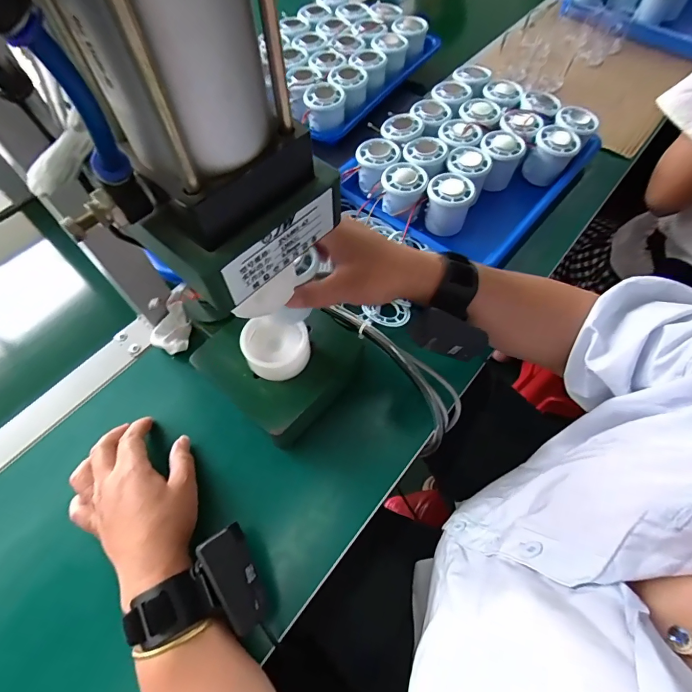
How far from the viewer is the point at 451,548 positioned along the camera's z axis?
360 mm

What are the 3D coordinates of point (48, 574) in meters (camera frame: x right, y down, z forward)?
(-0.334, 0.256, 0.448)

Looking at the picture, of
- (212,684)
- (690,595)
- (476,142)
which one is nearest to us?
(690,595)

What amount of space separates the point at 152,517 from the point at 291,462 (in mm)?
157

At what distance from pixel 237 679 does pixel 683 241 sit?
79.8 cm

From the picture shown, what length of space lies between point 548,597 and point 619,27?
40.81 inches

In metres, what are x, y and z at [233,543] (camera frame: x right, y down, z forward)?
(-0.085, 0.148, 0.300)

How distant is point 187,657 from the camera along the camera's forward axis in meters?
0.266

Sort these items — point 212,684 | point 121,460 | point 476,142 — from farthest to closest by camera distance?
point 476,142
point 121,460
point 212,684

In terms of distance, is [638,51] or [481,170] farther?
[638,51]

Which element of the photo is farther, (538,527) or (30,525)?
(30,525)

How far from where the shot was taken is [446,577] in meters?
0.325

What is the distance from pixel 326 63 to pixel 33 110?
0.508 metres

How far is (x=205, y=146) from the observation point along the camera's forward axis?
168mm

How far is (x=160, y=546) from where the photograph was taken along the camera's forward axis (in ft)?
0.974

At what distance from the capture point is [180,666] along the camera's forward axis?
263 mm

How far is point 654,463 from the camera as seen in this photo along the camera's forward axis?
243 millimetres

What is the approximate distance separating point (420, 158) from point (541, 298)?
250mm

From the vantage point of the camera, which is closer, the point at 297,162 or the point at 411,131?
the point at 297,162

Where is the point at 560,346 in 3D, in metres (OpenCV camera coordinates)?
(0.212, 0.001, 0.394)

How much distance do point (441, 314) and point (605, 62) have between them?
2.679 ft

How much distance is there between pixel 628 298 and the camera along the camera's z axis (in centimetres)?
35.1

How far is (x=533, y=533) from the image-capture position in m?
0.277
